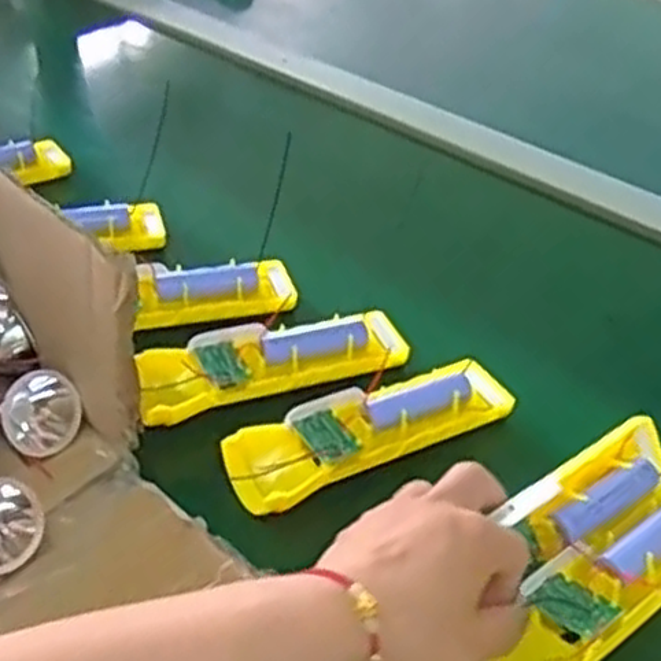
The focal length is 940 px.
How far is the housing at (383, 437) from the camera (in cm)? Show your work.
Edge pixels: (229, 483), (489, 373)
Physical size ≈ 15.2 cm
Size in the image = √((489 − 229)² + (483 − 373)²) = 282 px
Distance from the camera = focal length × physical size ÷ size in the image = 940 × 15.2 ÷ 282 = 50.7 cm
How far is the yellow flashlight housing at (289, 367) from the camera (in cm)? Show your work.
Edge pixels: (140, 393), (395, 327)
Physical size ≈ 15.3 cm
Size in the image = √((395 − 140)² + (393 − 327)²) = 263 px
Distance from the camera = focal length × physical size ÷ size in the image = 940 × 15.3 ÷ 263 = 54.7 cm
